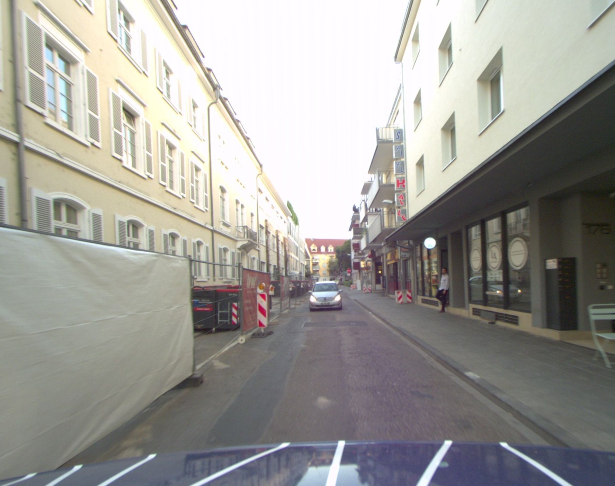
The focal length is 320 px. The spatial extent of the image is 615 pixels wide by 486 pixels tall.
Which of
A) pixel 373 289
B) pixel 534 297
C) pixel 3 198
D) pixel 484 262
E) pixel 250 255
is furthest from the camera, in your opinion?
pixel 373 289

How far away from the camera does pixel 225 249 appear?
22.0 metres

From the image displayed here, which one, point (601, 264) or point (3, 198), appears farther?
point (3, 198)

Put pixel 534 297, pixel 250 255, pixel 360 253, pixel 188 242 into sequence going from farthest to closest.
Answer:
pixel 360 253
pixel 250 255
pixel 188 242
pixel 534 297

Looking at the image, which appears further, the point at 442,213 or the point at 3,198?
the point at 442,213

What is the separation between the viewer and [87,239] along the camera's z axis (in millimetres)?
9888

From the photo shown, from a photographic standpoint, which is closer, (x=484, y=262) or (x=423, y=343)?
(x=423, y=343)

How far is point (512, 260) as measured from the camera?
7598mm

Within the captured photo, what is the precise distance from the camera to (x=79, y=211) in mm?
9863

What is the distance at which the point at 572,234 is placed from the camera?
6.20 m

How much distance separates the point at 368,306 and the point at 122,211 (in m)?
12.9

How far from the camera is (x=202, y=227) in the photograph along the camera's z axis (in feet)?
59.7

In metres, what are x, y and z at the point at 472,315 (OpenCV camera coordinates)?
(5.49, 2.38, 9.74)

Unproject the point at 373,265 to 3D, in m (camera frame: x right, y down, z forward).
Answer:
(7.60, 2.61, 35.03)

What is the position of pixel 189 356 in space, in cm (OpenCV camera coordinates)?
(-176, 172, 480)

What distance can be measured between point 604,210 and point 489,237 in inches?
170

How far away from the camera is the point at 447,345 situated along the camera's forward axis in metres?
6.89

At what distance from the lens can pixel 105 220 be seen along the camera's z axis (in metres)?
10.8

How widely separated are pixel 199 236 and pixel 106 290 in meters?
15.3

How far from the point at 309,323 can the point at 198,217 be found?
30.0 ft

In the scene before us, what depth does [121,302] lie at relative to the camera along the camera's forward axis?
3.28m

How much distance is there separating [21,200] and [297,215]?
63.3 metres

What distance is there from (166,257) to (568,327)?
1403 cm
